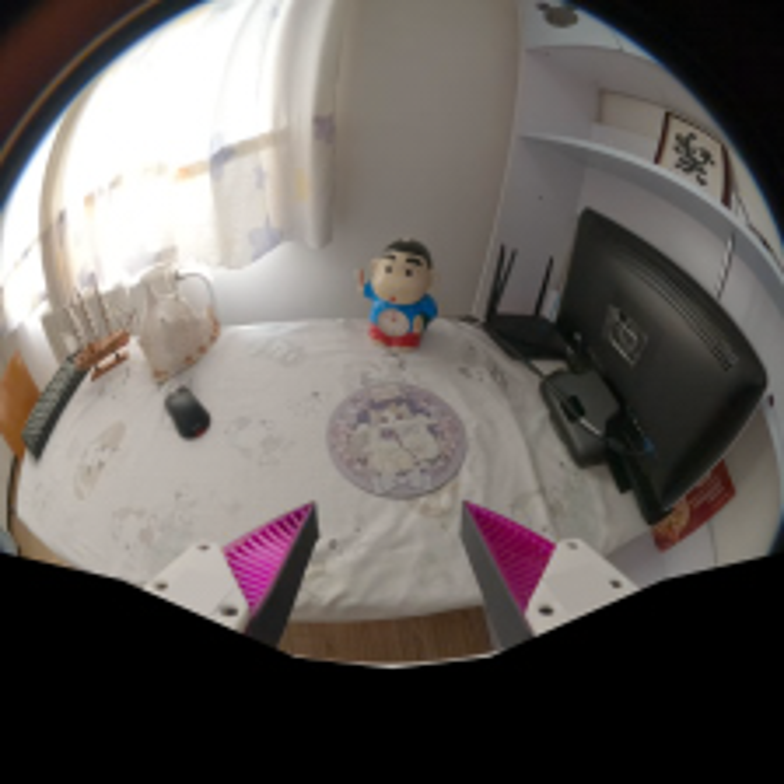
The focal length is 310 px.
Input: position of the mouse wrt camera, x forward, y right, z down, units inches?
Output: (17.3, -13.9, 1.6)
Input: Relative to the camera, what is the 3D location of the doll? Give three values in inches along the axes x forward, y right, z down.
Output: (21.0, 0.8, -6.7)
